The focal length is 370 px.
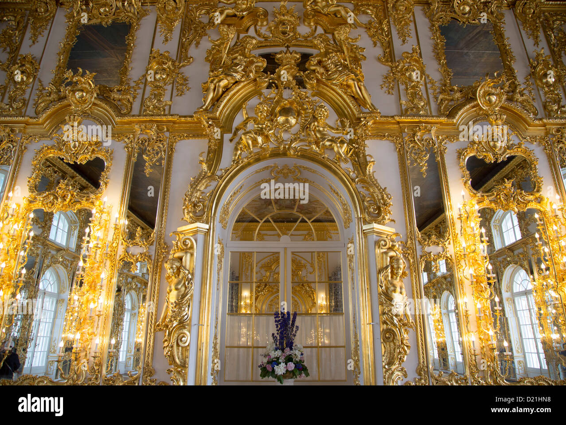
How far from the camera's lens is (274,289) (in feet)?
21.3

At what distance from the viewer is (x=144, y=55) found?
23.5 feet

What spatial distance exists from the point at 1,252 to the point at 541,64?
997 cm

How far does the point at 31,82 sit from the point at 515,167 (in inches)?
351

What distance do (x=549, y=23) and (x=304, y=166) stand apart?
5.93m

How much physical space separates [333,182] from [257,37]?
3410 mm

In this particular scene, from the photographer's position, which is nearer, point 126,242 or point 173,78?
point 126,242

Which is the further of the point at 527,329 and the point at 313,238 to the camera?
the point at 313,238

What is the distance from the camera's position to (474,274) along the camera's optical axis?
5574mm

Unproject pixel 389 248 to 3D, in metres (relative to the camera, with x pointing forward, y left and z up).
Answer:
(5.59, -1.62, -0.55)

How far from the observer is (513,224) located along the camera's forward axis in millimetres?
5937

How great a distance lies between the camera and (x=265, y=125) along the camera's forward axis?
643 centimetres

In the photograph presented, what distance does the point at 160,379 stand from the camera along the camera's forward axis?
522cm

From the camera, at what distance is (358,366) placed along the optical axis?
18.6ft

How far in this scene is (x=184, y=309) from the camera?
17.5ft

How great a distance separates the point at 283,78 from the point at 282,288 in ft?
12.3

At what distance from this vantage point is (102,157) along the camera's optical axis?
20.9 ft

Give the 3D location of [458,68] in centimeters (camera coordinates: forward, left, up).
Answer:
(698, -337, 276)

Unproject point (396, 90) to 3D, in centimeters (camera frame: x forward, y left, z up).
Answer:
(683, -212, 227)

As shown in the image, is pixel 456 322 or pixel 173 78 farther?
pixel 173 78

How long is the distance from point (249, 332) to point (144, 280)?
6.45 feet
